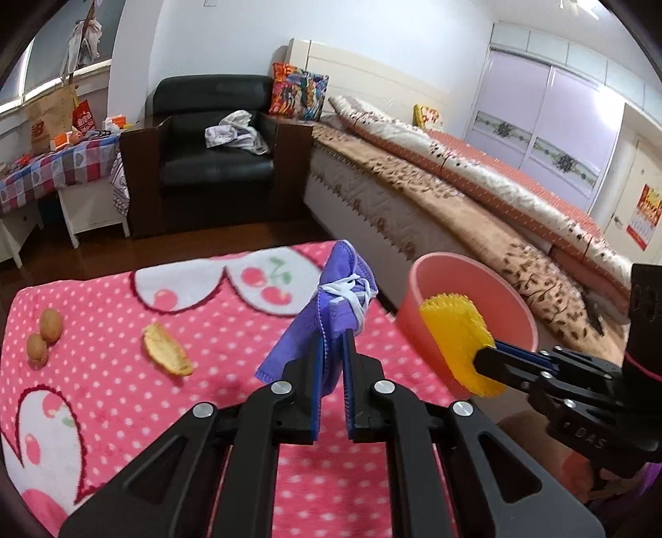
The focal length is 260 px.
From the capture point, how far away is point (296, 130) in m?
1.045

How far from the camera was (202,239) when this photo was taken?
109.7 centimetres

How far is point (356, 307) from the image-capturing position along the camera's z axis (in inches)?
5.59

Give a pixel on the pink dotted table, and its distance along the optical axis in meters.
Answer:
[124, 315], 0.207 meters

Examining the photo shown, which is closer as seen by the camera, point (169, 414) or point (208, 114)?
point (169, 414)

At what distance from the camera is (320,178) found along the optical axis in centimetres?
116.9

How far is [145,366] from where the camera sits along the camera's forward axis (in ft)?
0.587

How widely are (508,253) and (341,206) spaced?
0.711 metres

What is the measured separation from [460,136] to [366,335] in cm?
314.1

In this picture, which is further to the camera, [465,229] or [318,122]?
[318,122]

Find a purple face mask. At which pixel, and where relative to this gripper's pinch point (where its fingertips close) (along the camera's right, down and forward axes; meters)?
(331, 308), offset (0.000, -0.016, 0.001)

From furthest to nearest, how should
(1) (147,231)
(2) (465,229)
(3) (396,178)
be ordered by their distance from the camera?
1. (1) (147,231)
2. (3) (396,178)
3. (2) (465,229)

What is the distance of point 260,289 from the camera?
0.288 meters

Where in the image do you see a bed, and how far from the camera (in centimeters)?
[476,174], 74.6 centimeters

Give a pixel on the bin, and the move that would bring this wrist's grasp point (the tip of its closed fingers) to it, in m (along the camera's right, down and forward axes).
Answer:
[468, 290], offset (0.242, -0.004, 0.276)

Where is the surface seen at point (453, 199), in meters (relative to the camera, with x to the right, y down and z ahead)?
(0.389, -0.236, 0.728)

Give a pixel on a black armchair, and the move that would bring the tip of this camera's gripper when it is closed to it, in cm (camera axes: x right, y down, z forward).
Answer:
(215, 153), offset (-54.8, -59.6, 88.7)

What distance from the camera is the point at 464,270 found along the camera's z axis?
396 mm

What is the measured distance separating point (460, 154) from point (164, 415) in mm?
1136

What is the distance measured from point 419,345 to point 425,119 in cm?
224.8

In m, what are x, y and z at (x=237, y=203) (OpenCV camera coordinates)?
(-0.457, -0.333, 1.141)

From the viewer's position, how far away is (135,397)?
15.3 cm

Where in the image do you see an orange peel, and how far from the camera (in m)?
(166, 350), 0.193 m
